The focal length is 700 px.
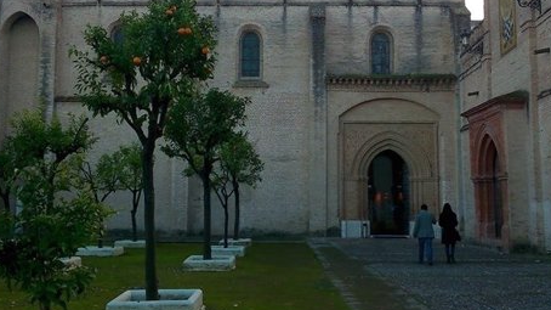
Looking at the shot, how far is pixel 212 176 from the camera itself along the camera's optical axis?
78.8 ft

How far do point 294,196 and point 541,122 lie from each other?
40.0 ft

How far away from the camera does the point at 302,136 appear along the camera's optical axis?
96.2ft

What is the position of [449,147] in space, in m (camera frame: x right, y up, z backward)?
(7.29, 0.31, -29.00)

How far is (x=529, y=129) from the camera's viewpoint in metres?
19.8

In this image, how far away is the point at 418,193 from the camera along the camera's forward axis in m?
29.1

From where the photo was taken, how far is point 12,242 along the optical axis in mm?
5313

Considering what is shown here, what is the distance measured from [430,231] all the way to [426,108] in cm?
1334

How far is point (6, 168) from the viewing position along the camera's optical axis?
749 inches

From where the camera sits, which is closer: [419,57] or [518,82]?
[518,82]

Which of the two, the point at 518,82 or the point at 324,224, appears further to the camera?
the point at 324,224

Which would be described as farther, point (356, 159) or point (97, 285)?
point (356, 159)

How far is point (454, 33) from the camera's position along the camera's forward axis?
1157 inches

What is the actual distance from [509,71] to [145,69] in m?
14.6

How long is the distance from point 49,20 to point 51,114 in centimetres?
414

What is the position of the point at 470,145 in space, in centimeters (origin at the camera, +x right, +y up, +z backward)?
(675, 34, -2401)

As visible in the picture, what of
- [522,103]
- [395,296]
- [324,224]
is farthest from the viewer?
[324,224]

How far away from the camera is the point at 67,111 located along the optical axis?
30.3 m

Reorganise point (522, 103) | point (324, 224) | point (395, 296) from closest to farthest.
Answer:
point (395, 296) → point (522, 103) → point (324, 224)

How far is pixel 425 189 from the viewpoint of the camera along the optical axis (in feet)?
95.3

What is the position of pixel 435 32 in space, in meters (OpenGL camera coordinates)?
(6.89, 5.29, -29.76)

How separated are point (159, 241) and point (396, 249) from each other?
32.7 feet

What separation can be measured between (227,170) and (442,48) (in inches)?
506
